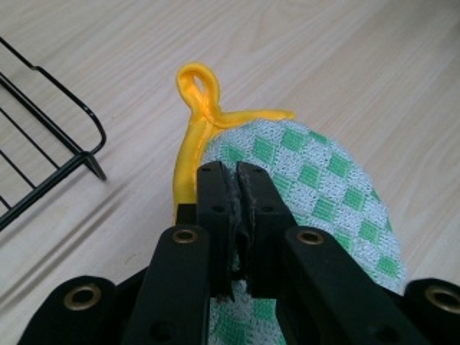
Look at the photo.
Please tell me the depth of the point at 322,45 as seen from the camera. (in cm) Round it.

29

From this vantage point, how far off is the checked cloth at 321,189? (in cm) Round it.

14

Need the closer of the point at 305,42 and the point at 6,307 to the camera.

point at 6,307

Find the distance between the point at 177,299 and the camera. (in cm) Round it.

5

